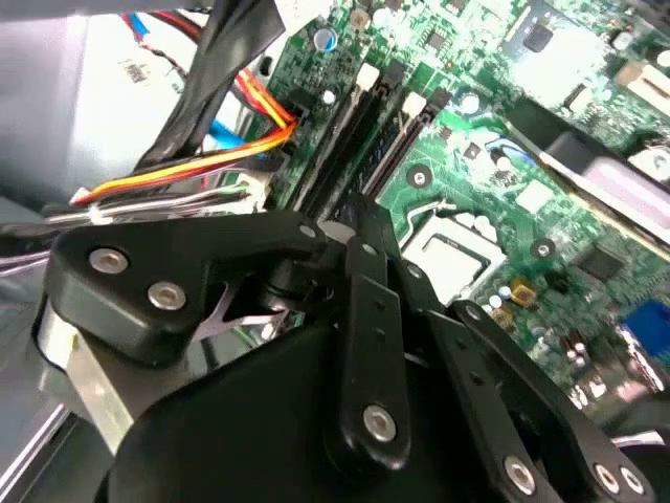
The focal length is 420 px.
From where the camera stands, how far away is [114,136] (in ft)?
0.719

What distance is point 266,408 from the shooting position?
6.6 cm

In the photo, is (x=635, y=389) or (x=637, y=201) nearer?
(x=637, y=201)

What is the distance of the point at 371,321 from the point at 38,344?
0.219 ft

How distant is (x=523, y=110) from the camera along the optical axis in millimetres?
143

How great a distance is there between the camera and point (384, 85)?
0.523ft

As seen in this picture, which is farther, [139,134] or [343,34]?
[139,134]

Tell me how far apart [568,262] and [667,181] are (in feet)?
0.181

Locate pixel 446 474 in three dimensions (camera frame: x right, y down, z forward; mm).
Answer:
(19, 38, 70)

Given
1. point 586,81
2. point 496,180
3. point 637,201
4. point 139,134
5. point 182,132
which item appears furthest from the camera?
point 139,134

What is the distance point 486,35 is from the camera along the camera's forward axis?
0.533 feet

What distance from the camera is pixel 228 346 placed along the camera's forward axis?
0.917ft

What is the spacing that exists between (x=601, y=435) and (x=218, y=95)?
143 millimetres

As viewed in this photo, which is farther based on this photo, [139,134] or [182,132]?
[139,134]

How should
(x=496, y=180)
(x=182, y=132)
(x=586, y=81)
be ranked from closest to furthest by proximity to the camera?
(x=182, y=132)
(x=586, y=81)
(x=496, y=180)

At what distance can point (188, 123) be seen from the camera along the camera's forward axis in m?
0.139

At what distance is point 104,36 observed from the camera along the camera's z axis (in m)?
0.193

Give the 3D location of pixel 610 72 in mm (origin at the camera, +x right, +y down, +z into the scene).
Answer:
(111, -70, 165)

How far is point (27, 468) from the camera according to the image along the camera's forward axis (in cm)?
19.0

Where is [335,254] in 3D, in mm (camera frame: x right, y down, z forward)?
(1, 2, 125)

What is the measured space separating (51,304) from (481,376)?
0.278 ft

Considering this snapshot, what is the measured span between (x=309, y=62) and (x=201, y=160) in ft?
0.210

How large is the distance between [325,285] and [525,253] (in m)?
0.139
